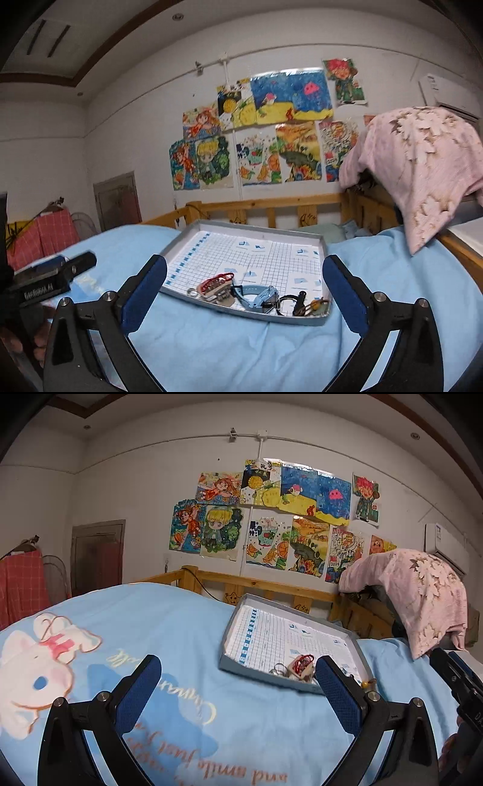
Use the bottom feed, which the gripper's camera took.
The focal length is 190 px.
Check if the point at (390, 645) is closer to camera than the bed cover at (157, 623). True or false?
false

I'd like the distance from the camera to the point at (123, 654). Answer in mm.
Estimated at 243 mm.

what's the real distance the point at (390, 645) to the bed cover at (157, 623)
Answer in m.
Best guess: 0.660 m.

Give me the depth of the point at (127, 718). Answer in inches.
That's 2.4 in.

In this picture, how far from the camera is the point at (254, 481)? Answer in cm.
Around 102.1 cm.

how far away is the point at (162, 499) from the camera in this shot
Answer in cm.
I'd say 113.3 cm.

